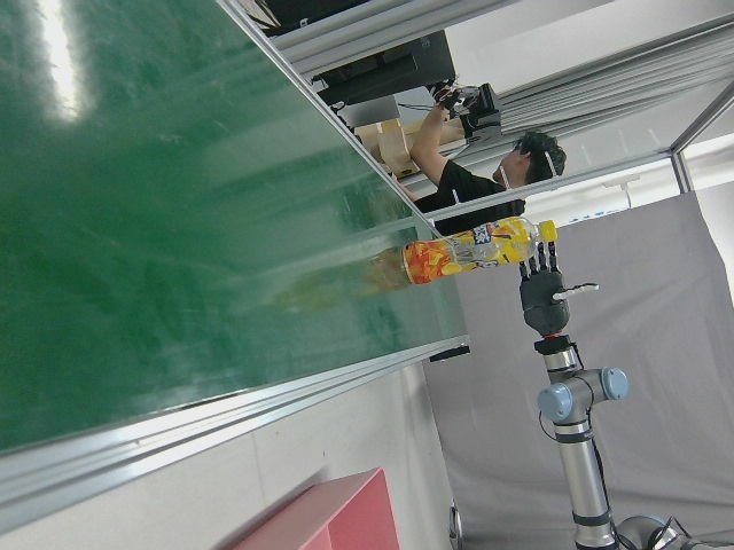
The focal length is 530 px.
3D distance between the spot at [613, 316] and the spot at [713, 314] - 10.7 inches
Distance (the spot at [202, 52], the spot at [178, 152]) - 3.4 inches
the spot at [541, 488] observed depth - 63.4 inches
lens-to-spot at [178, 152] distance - 10.0 inches
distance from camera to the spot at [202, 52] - 11.9 inches
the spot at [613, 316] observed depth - 63.3 inches
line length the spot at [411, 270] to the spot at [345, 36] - 14.0 inches
